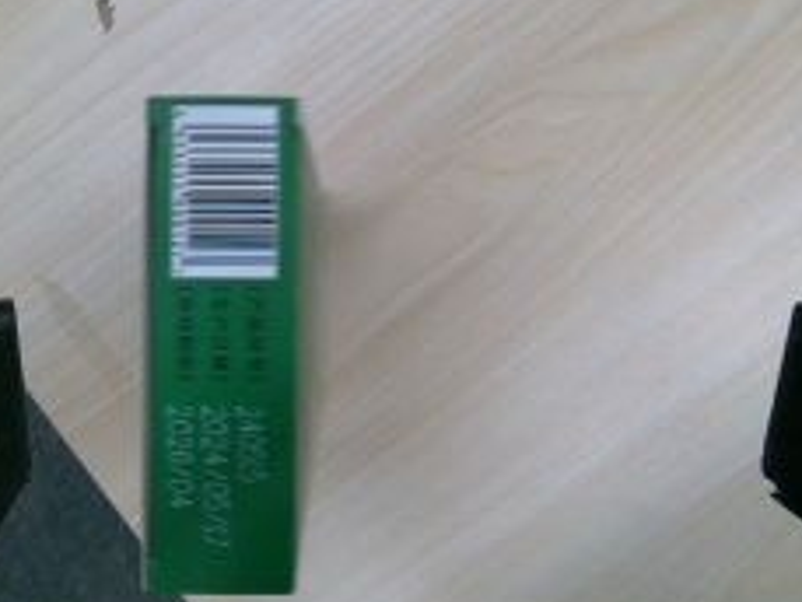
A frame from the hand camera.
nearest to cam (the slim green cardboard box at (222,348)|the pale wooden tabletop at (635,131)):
slim green cardboard box
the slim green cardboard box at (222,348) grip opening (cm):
3
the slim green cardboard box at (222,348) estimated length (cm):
9
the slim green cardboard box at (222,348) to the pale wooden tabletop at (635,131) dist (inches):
8
